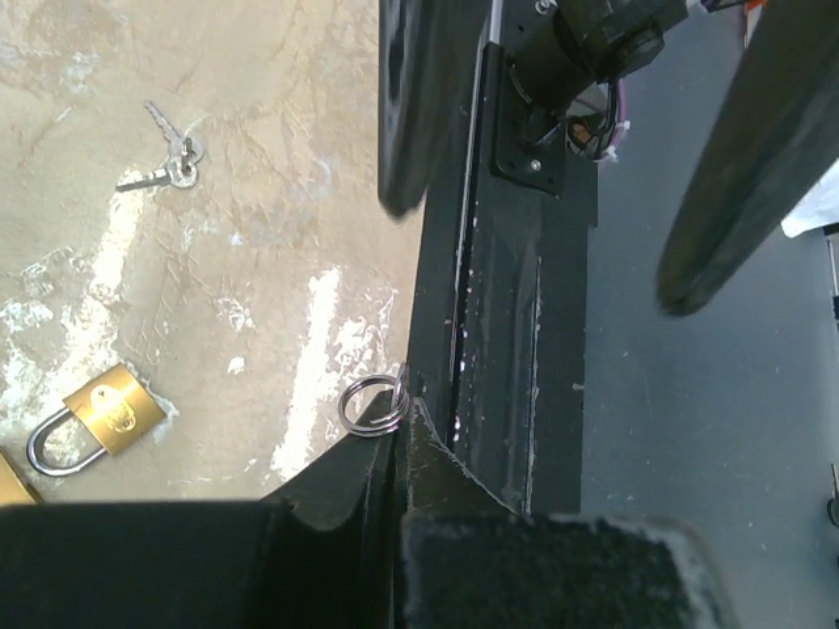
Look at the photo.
- Where along the depth axis is the padlock seen at (112, 405), counting from the camera, in inches? Answer in JSON.
- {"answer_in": 10.0}
- Depth reading at the key seen at (173, 136), in inches? Answer in JSON.
- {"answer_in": 12.1}
- Judging by the image, how wide do you think the padlock seen at (112, 405) is, in inches? Answer in JSON.
- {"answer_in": 1.3}
- Any idea how far the padlock seen at (112, 405) is from the key seen at (173, 136), in inches? Answer in JSON.
- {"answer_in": 6.4}
